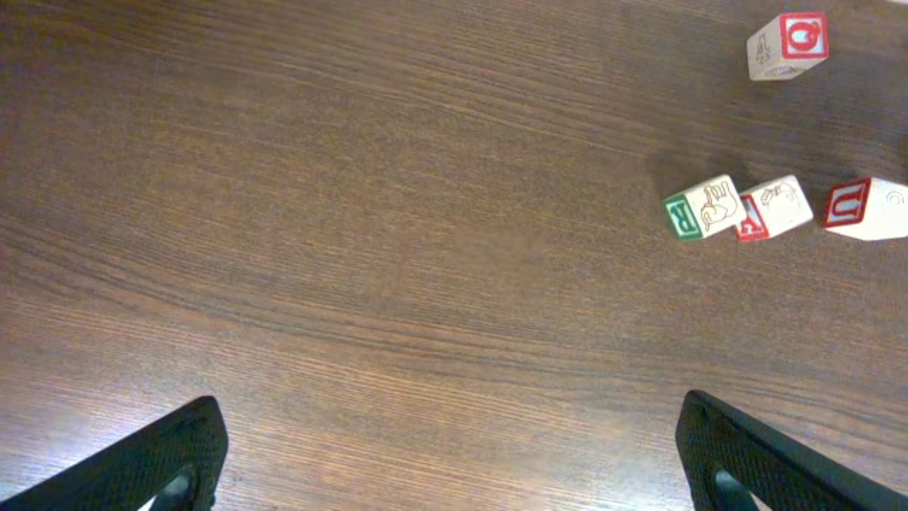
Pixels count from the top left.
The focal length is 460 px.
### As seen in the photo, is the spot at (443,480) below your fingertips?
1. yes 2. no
1

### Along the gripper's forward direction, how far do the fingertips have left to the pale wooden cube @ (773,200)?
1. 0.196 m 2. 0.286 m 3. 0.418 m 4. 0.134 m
1

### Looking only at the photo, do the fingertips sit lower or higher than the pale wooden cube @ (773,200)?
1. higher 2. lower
2

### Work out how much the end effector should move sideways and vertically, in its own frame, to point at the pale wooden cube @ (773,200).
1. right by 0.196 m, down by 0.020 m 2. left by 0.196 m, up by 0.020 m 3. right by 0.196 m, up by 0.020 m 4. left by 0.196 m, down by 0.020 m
1

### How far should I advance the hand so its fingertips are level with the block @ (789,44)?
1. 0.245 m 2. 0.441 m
1

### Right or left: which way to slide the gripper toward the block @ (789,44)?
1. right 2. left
1

